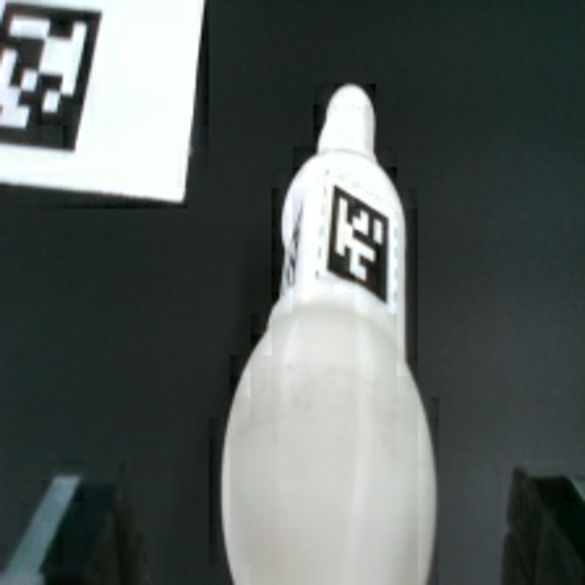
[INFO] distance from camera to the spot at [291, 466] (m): 0.097
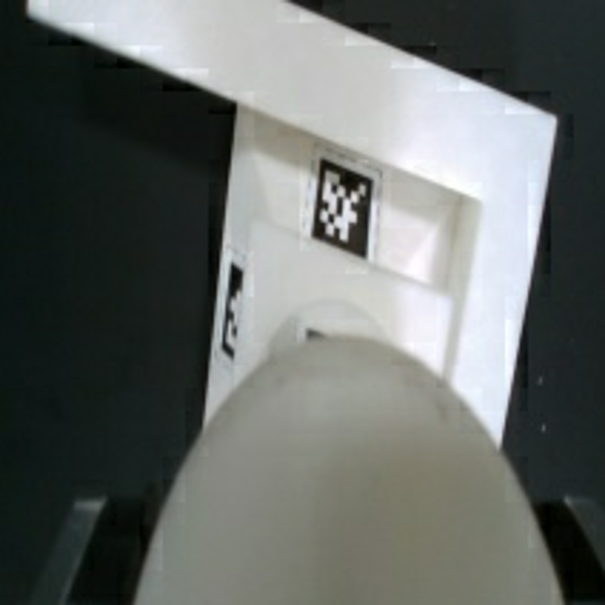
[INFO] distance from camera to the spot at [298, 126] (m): 0.148
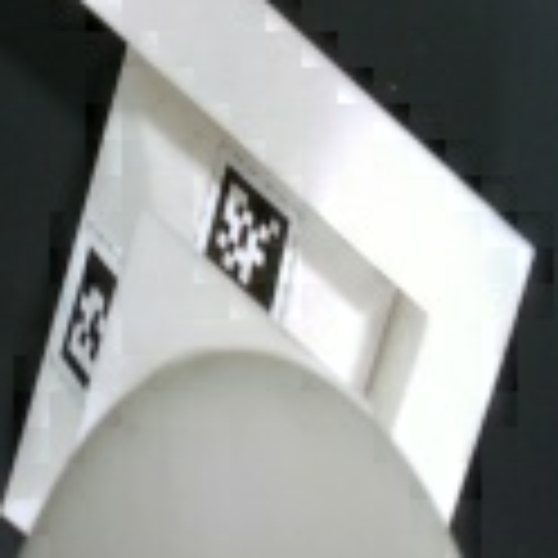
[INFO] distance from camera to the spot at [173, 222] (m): 0.188
